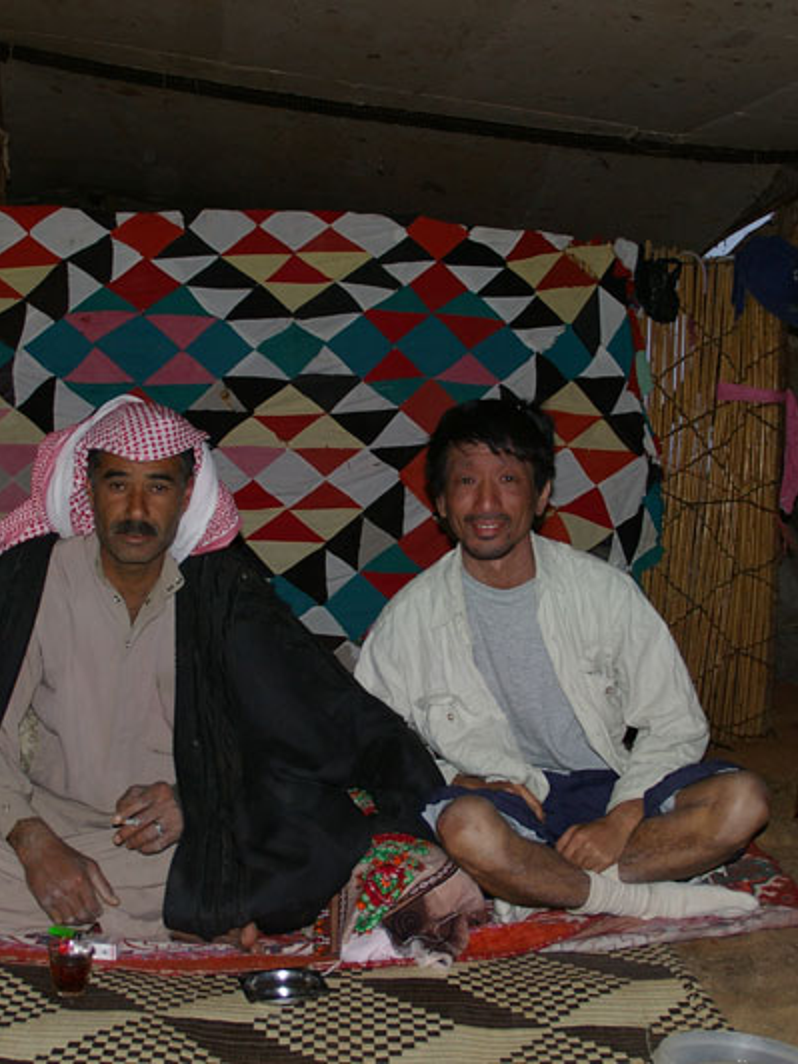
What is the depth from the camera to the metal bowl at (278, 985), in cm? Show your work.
Edge pixels: (240, 989), (326, 982)
Real size across the view ~ 16.0 cm
Size in the image = sqrt((326 - 240)**2 + (989 - 982)**2) = 86 px
Focal length ~ 1150 px
Distance = focal length * real size / size in the image = 1150 * 16.0 / 86 = 214.0 cm
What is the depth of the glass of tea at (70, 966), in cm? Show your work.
Edge pixels: (70, 928), (70, 996)
Real size across the view ~ 12.3 cm
Size in the image = 996 - 928 = 68 px
Distance = focal length * real size / size in the image = 1150 * 12.3 / 68 = 208.0 cm
